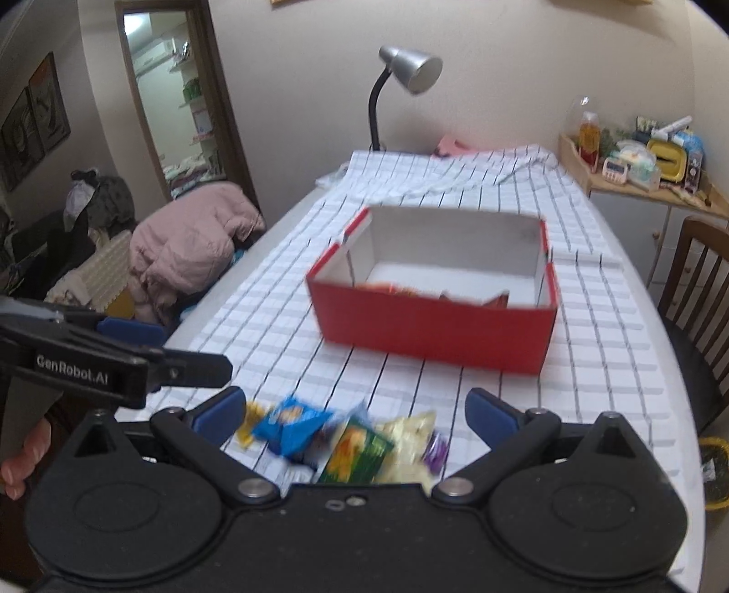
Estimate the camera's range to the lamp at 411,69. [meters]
0.711 meters

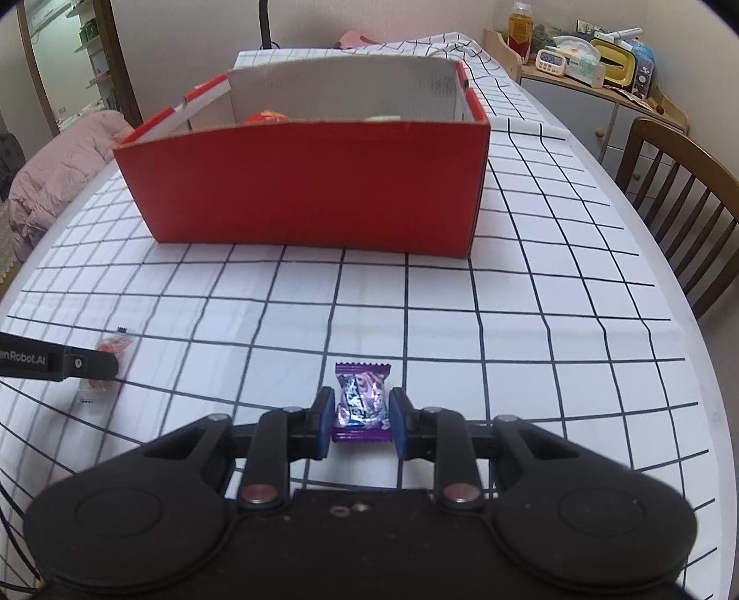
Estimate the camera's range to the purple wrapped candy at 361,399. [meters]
0.149 meters

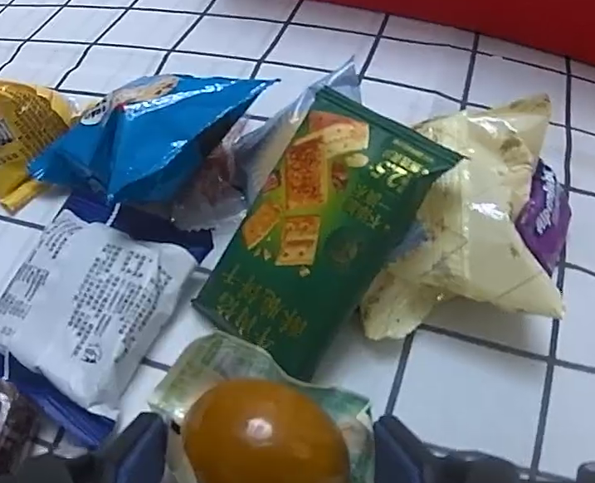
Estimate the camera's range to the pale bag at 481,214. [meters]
0.178 meters

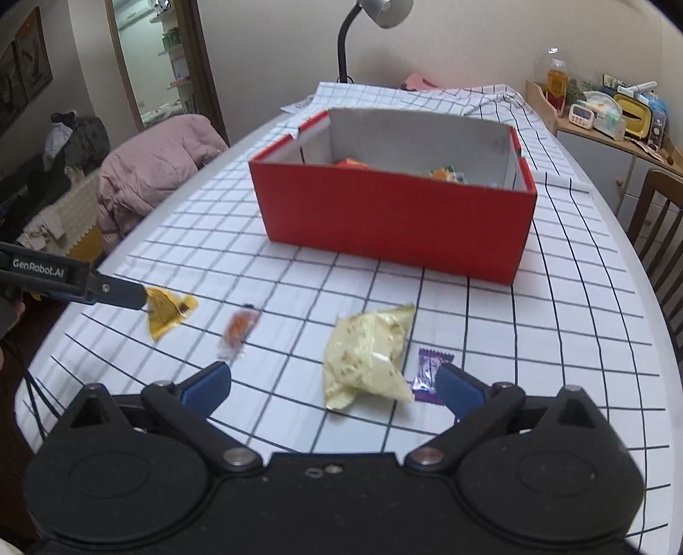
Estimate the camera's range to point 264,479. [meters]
0.050 meters

